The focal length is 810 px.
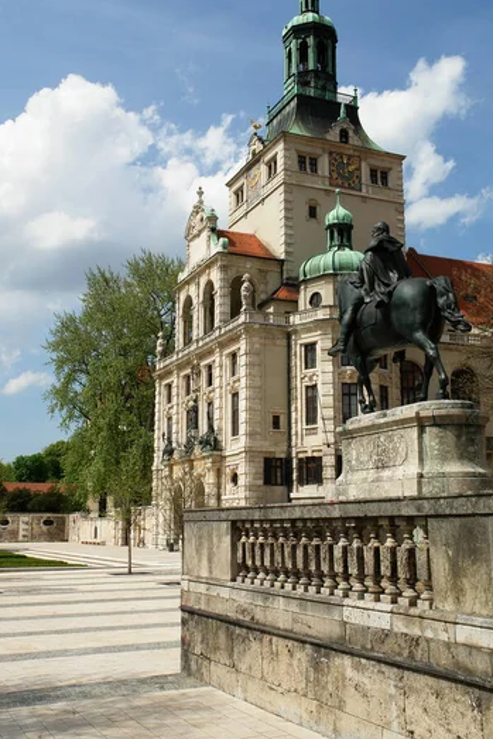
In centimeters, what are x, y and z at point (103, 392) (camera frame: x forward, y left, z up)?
(6181, 1088, -172)

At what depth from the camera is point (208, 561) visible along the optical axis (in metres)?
10.7

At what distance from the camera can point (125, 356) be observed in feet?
211

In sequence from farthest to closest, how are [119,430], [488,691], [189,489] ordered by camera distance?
[119,430]
[189,489]
[488,691]

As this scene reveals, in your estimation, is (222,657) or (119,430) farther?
(119,430)

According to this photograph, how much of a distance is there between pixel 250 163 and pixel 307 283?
45.9ft

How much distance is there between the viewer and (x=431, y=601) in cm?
643

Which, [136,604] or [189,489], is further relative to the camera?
[189,489]

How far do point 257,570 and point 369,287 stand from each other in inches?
147

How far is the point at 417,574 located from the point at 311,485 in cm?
3976

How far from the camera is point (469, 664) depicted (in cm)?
590

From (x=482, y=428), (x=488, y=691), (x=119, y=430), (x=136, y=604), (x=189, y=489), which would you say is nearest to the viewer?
(x=488, y=691)

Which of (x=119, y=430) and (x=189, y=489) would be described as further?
(x=119, y=430)

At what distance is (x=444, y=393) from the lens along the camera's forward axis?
9.62 m

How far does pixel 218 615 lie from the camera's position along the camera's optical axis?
1012 cm

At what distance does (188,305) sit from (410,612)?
53.3m

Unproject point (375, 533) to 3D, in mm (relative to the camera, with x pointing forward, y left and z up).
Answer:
(7242, -1147, -1461)

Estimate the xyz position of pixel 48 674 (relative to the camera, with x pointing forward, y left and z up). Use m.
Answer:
(11.20, 2.72, -4.19)

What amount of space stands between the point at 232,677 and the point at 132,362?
54.4m

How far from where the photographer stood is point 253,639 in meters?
9.23

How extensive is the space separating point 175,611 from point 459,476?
12.4 meters

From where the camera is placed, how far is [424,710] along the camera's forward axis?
6.33 metres

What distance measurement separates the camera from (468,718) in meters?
5.86
